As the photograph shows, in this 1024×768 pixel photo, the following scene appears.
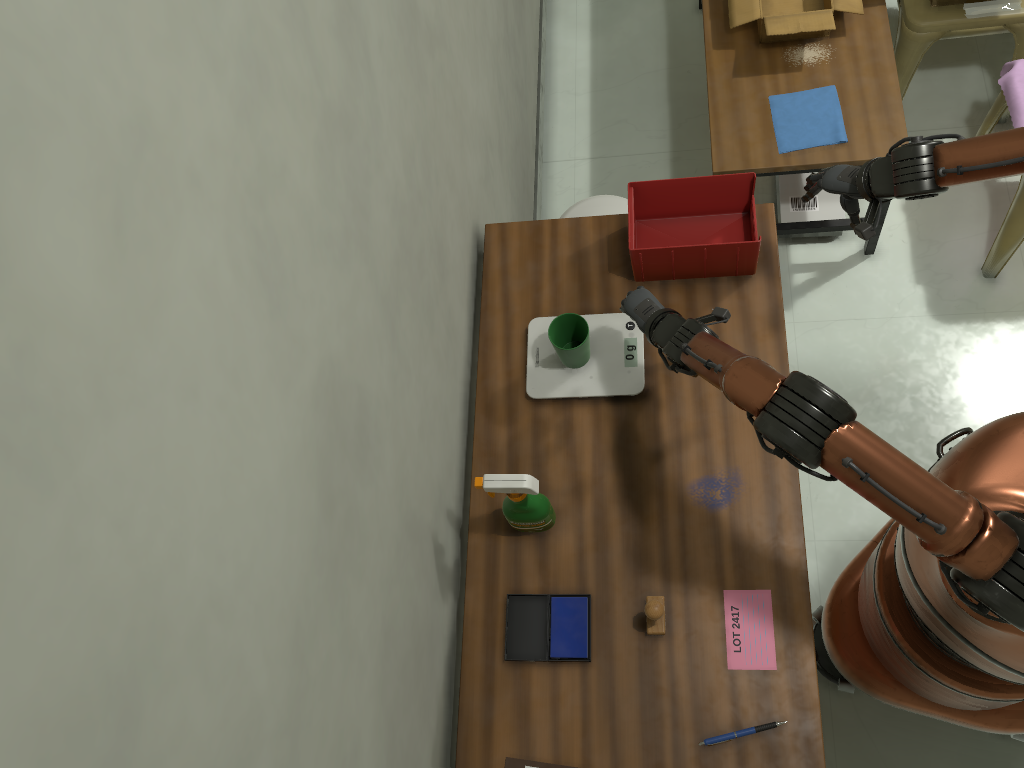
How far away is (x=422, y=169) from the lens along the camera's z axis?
154.4 centimetres

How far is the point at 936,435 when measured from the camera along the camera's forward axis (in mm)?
2332

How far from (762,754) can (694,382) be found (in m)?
0.636

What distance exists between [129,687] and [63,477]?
17.4 cm

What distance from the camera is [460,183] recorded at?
1.814 metres

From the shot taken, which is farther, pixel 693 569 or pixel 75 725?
pixel 693 569

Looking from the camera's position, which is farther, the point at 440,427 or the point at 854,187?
the point at 440,427

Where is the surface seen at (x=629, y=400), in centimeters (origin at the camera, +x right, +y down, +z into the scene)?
(21.6, 3.0, 171.3)

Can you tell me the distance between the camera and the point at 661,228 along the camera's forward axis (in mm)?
1842

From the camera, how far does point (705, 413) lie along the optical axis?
1676 millimetres

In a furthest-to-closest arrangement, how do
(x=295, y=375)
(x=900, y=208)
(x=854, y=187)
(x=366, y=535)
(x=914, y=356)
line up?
(x=900, y=208)
(x=914, y=356)
(x=854, y=187)
(x=366, y=535)
(x=295, y=375)

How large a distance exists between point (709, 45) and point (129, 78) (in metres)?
1.955

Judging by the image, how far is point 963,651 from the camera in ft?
4.899

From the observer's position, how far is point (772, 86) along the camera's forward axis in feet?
7.544

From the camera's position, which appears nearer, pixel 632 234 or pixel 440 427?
pixel 440 427

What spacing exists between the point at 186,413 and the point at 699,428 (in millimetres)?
1076

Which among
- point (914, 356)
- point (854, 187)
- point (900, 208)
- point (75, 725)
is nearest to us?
point (75, 725)

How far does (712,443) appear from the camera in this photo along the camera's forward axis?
5.418 ft

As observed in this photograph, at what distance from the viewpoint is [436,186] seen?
64.18 inches

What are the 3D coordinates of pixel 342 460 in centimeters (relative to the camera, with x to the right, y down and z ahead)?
(-20.6, 9.3, 113.1)

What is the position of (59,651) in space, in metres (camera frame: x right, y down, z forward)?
(-0.298, 0.176, 0.612)

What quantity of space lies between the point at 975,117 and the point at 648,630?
1977 millimetres

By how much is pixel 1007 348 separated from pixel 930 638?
1035mm
